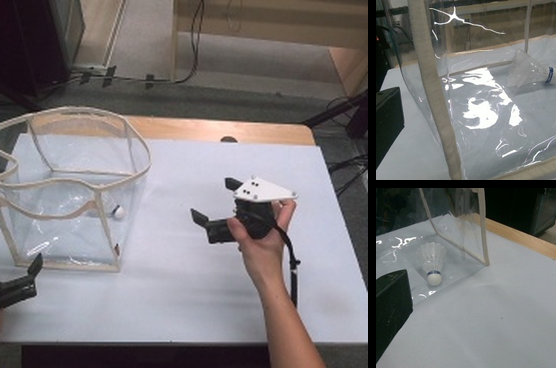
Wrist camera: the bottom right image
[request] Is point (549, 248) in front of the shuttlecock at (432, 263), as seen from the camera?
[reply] Nope.
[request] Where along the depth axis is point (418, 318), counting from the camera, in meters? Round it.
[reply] 0.26
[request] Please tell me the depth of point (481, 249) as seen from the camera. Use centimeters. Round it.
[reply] 35
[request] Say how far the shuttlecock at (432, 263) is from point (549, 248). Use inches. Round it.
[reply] 12
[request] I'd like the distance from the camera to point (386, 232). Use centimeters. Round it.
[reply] 44
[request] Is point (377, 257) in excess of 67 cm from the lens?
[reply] Nope.
